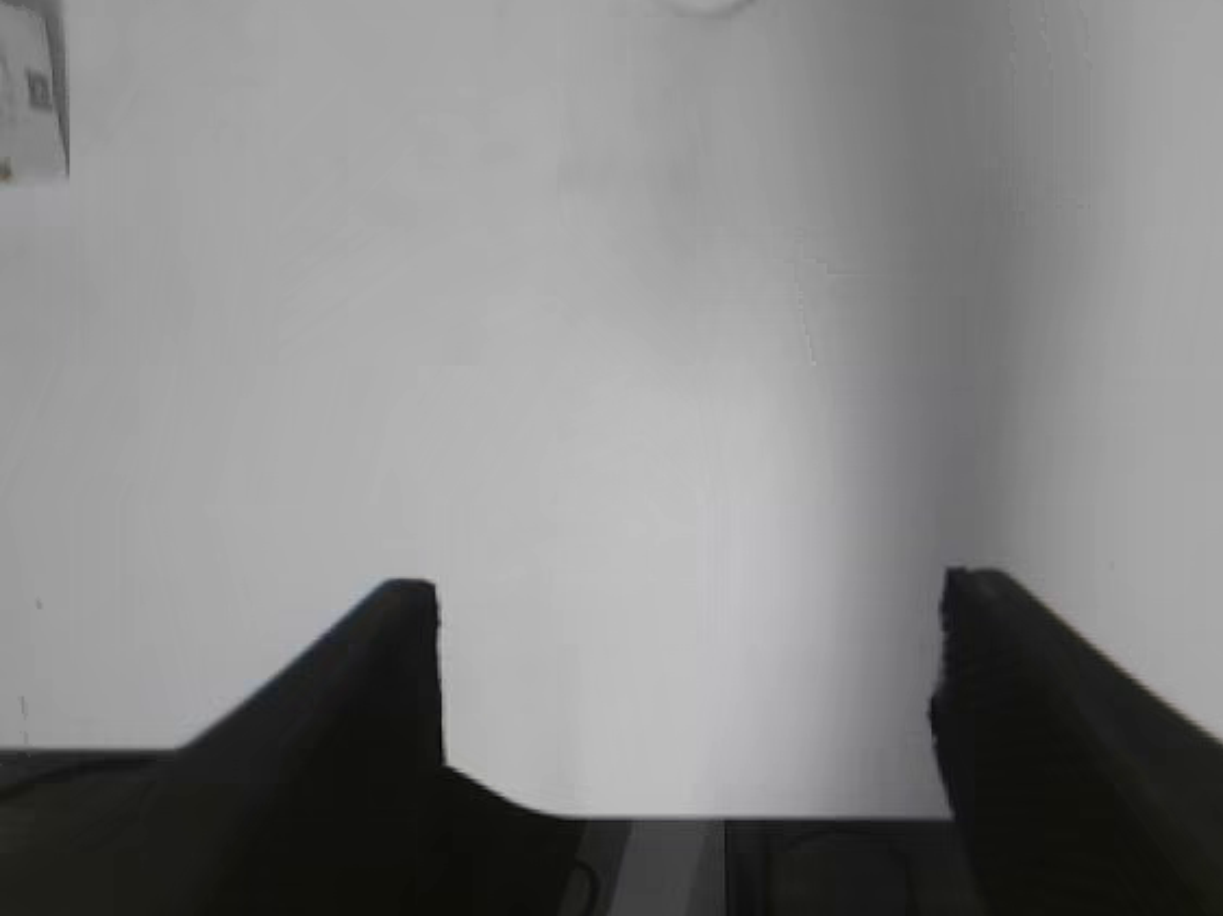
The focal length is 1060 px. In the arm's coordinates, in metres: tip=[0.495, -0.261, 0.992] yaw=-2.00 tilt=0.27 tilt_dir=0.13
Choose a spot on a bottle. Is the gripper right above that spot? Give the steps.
Bottle: at (33, 90)
Where the gripper would land: (778, 377)
Offset right in the image ≈ -0.230 m
Offset up in the image ≈ 0.086 m
Image right, in the arm's axes = (cos(yaw), sin(yaw)) = (cos(-2.00), sin(-2.00)) = (-0.416, -0.909)
Image up, in the arm's axes = (-sin(yaw), cos(yaw)) = (0.909, -0.416)
Move = offset right × image right + offset up × image up = -0.230 × (-0.416, -0.909) + 0.086 × (0.909, -0.416) = (0.174, 0.173) m
New position = tip + move = (0.495, -0.261) + (0.174, 0.173) = (0.669, -0.088) m
Length of the move = √(0.174² + 0.173²) = 0.245 m
Lined up (within 0.02 m)? 0.245 ≥ 0.02, so no
